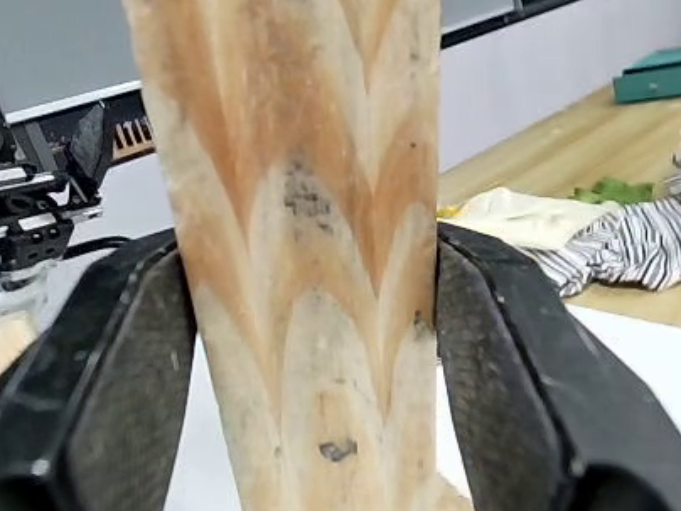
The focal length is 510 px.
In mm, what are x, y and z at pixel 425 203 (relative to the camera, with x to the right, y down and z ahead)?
(13, -8, 80)

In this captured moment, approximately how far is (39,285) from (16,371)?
0.328 meters

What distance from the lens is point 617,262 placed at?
0.585 meters

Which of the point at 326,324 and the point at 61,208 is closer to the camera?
the point at 326,324

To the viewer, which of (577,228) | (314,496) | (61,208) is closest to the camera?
(314,496)

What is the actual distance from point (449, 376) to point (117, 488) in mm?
49

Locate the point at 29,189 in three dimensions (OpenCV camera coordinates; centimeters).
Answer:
(-19.6, -4.1, 30.9)

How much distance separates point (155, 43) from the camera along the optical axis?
0.066m

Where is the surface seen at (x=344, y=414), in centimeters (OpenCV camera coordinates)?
(0.1, 2.7, 9.0)

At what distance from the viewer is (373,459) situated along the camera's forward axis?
95 millimetres

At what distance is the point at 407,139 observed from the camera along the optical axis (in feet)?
0.246

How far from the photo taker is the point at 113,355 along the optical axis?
6.0cm

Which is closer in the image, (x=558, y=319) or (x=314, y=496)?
(x=558, y=319)

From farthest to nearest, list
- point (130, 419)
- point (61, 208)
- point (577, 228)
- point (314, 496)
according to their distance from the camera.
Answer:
point (577, 228)
point (61, 208)
point (314, 496)
point (130, 419)

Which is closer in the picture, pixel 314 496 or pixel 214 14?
pixel 214 14

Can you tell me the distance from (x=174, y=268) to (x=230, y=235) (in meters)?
0.011

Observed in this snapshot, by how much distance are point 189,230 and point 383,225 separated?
0.029 metres

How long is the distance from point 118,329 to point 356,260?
35 millimetres

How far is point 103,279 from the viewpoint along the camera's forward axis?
2.72 inches

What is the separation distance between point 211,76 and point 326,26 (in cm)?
1.7

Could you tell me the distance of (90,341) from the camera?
0.060 meters

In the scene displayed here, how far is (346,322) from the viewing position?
0.273 ft

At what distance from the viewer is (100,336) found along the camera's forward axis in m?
0.061
